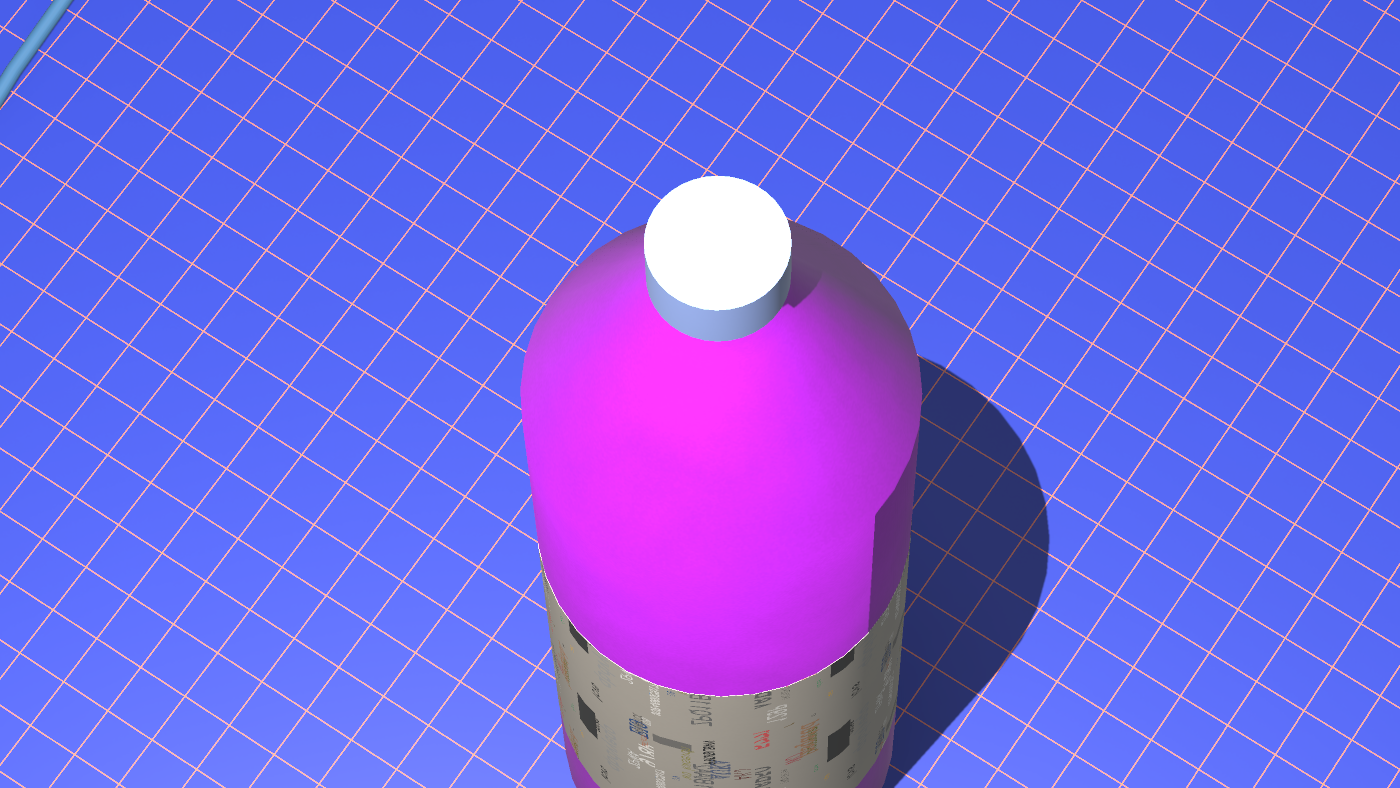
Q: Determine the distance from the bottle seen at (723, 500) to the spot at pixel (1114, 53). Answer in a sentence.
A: Measured in 3D, the distance from the bottle seen at (723, 500) to the spot at pixel (1114, 53) is 0.361m.
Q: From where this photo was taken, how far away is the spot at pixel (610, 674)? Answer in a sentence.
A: The spot at pixel (610, 674) appears at a camera distance of 1.057m.
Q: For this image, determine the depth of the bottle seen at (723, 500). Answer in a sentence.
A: The camera sees the bottle seen at (723, 500) at a depth of 0.957m.
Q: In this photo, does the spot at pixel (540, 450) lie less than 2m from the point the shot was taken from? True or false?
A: true
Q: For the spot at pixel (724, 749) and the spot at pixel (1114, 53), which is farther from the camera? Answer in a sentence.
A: Depth comparison of the spot at pixel (724, 749) and the spot at pixel (1114, 53): the farther is the spot at pixel (1114, 53).
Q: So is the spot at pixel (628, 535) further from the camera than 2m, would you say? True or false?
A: false
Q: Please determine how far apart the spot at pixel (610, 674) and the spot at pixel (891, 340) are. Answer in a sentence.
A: Measured in 3D, the distance from the spot at pixel (610, 674) to the spot at pixel (891, 340) is 0.126m.
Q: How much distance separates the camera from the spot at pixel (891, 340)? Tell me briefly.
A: The spot at pixel (891, 340) sits 0.980m from the camera.
